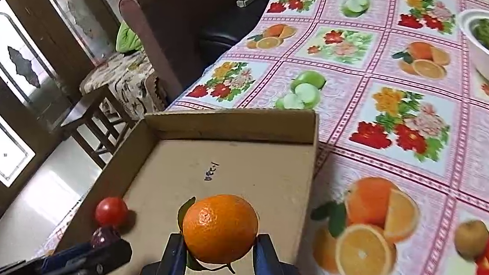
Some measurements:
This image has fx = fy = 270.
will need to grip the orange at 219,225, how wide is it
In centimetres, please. ~3.3 cm
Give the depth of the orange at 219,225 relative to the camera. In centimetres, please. ~11.2 cm
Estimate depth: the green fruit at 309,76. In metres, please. ~0.307 m
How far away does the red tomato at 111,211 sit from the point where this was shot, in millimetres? ~244 mm
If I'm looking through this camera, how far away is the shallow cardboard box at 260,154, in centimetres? ~25.7 cm
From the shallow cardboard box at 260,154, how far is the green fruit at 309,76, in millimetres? ~134 mm
